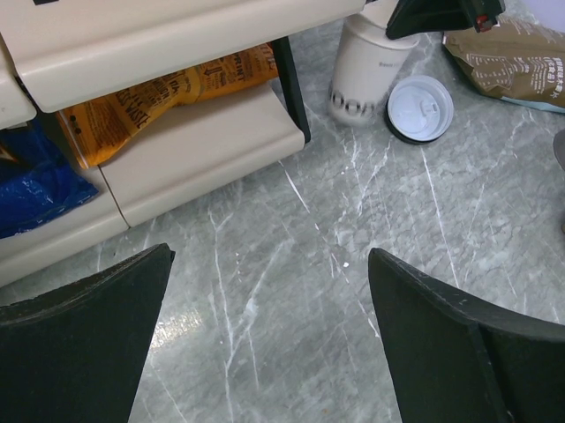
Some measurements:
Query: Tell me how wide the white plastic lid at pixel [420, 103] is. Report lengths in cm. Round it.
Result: 9
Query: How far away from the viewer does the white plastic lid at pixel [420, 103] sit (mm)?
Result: 485
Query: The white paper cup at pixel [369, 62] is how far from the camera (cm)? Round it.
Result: 37
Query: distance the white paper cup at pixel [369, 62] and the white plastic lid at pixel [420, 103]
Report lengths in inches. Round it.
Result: 6
